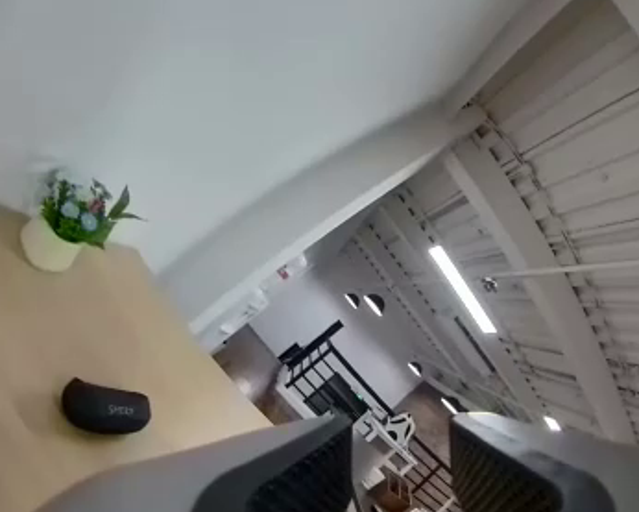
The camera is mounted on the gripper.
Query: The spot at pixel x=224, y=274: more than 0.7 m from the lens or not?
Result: Yes
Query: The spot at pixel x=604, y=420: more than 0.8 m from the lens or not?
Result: Yes
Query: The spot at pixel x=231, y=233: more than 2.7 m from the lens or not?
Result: No
